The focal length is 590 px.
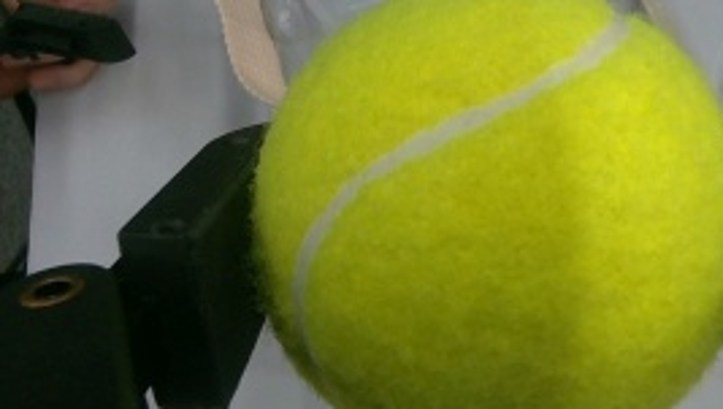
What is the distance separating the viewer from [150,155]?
0.357m

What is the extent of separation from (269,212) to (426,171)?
0.025m

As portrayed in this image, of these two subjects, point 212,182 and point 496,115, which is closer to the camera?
point 496,115

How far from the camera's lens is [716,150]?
6.8 cm

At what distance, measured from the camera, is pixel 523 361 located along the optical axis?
0.213 ft

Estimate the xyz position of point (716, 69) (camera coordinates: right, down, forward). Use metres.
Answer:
(0.216, -0.082, 0.328)

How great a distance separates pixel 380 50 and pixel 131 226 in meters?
0.038

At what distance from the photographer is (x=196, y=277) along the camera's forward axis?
0.076m

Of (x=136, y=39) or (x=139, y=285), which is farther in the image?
(x=136, y=39)

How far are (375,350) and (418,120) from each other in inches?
1.09

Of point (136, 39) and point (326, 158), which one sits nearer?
point (326, 158)

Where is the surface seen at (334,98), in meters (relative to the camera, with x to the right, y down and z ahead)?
(-0.003, -0.013, 0.075)

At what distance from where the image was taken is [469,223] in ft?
0.209

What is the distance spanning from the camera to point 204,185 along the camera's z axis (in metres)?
0.086

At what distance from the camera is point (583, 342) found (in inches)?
2.51

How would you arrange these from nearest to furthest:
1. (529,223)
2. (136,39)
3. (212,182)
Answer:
(529,223) < (212,182) < (136,39)

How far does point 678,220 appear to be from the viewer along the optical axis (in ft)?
0.210

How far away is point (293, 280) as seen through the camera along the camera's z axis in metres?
0.077

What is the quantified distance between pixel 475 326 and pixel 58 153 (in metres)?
0.355

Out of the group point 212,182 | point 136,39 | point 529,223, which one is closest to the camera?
point 529,223

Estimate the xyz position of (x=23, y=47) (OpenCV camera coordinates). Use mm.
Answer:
(-139, -66, 260)

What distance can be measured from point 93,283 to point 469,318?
4.6cm

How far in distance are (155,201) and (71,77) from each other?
0.321 metres
